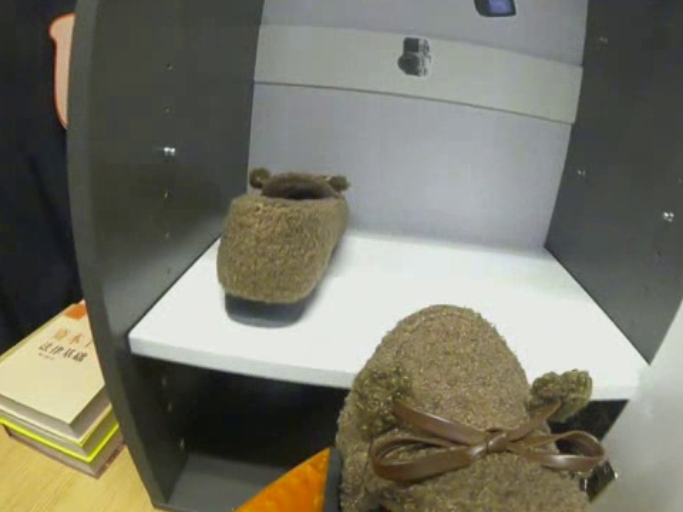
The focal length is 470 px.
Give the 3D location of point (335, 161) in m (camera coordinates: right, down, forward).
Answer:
(-0.007, -0.114, 0.482)

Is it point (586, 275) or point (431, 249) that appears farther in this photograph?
point (431, 249)

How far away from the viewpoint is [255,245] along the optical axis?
25.3 cm

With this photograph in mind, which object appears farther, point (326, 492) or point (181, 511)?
point (181, 511)

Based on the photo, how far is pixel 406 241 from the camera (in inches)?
18.48

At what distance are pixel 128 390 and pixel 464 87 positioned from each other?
428mm

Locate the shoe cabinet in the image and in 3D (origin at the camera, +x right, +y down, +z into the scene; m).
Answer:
[164,88], at (-0.111, -0.121, 0.261)

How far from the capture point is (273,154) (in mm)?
483

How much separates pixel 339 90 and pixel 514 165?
204 millimetres

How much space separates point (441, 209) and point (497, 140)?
0.346ft

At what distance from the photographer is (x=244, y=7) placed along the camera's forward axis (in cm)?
36.3

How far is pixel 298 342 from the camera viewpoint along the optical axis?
0.856 feet

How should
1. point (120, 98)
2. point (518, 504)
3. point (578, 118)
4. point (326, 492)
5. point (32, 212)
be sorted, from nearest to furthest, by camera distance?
point (518, 504), point (326, 492), point (120, 98), point (578, 118), point (32, 212)

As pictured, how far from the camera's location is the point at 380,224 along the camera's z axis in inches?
19.95

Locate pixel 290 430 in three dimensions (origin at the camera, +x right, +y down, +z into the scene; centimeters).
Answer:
(-4.9, 19.2, 41.8)

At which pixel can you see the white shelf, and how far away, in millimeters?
(450, 289), 355 millimeters

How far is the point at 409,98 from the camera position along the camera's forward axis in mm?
446

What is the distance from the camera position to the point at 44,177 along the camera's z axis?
0.740 metres

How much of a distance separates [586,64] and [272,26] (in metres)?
0.327
